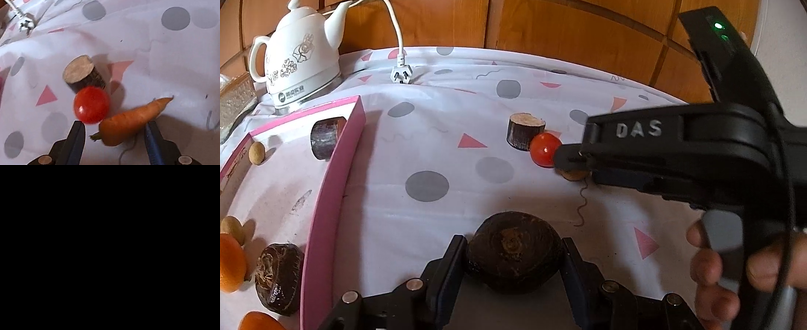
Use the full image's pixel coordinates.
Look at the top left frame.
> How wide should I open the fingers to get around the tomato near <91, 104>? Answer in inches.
Roughly 1.1 in
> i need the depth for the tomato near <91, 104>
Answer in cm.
Roughly 13.2 cm
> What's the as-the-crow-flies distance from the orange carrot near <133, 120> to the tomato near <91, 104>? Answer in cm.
Roughly 3.3 cm
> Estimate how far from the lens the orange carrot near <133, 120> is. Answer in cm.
Roughly 12.1 cm
